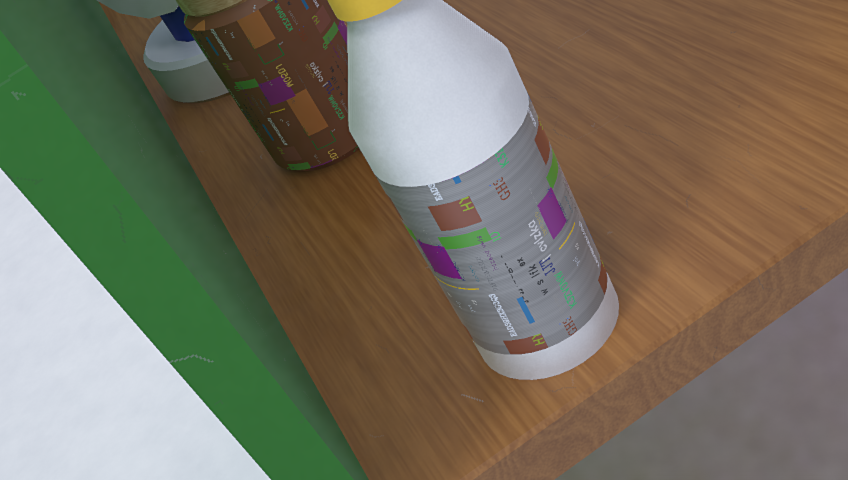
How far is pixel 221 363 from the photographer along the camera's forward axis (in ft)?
0.960

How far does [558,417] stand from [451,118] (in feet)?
0.405

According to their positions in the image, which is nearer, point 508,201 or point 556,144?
point 508,201

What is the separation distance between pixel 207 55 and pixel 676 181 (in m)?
0.252

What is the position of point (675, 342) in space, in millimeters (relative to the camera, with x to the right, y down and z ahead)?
(93, 38, 380)

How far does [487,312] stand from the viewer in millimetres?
369

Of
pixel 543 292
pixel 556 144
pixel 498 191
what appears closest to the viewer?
pixel 498 191

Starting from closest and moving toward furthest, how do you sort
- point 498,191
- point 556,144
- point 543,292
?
point 498,191 < point 543,292 < point 556,144

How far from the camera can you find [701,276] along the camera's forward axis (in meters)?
0.392

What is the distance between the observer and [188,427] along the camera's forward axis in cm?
143.6

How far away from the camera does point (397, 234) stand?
0.496 meters

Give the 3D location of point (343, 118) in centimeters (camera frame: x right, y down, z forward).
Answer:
(-4.3, -6.5, 55.2)

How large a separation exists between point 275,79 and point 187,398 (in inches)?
40.96

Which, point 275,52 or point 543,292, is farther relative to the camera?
point 275,52

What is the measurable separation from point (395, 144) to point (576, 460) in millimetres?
146

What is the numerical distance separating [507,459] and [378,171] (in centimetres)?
11.6

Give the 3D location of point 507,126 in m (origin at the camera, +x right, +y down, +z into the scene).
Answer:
(0.027, -0.036, 0.328)

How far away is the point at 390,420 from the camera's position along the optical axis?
406 millimetres

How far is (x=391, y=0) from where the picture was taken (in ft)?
1.004

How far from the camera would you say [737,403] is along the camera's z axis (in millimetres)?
1080

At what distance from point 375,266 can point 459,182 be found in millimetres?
162

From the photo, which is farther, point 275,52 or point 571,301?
point 275,52

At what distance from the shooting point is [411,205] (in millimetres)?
342
